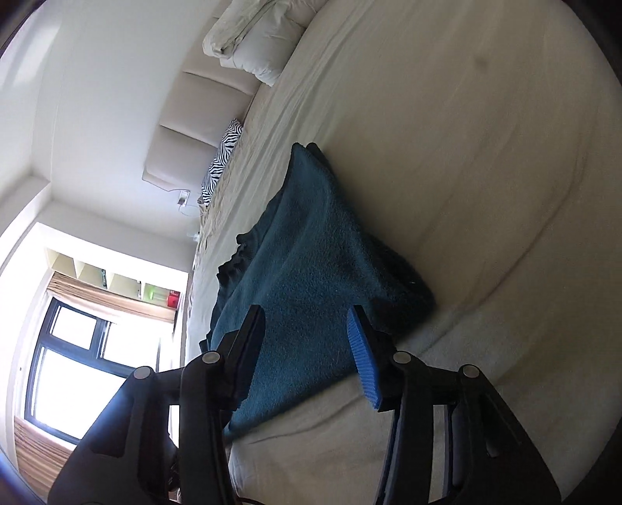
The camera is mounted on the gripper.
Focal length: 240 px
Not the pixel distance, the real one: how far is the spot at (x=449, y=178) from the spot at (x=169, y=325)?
Approximately 3.01 m
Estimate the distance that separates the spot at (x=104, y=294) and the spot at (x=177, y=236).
Approximately 1.27 m
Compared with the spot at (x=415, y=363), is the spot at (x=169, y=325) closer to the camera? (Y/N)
N
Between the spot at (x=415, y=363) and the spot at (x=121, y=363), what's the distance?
Approximately 3.17 m
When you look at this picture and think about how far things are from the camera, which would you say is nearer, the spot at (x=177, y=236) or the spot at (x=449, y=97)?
The spot at (x=449, y=97)
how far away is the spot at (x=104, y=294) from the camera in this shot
Approximately 2.11 m
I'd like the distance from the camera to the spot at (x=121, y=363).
Approximately 1.98 m
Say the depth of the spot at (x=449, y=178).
Approximately 0.12 m
